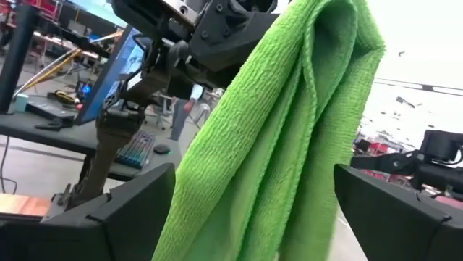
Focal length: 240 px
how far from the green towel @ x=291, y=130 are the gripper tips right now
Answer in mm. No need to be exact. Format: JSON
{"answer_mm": 30}

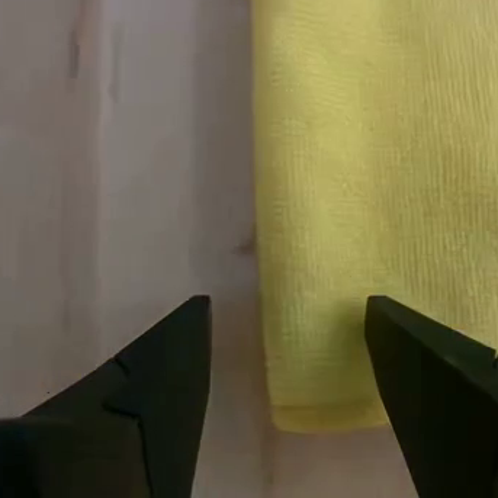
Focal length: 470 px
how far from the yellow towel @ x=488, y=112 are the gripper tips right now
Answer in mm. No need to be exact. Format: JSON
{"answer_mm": 73}

